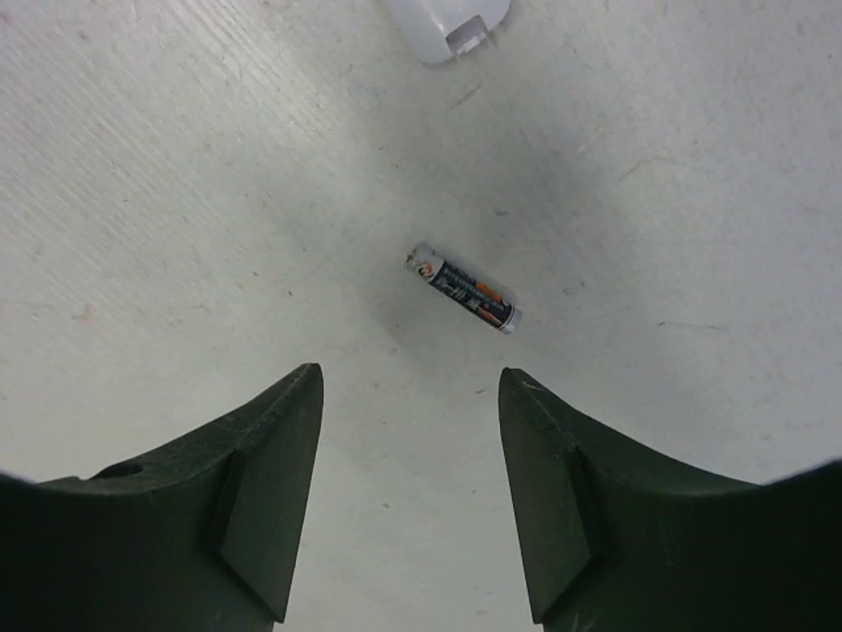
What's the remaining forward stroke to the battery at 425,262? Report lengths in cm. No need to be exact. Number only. 4
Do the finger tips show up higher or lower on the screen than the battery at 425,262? lower
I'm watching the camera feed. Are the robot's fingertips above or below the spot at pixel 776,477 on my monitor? above
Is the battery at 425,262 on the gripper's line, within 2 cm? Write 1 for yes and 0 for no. 1
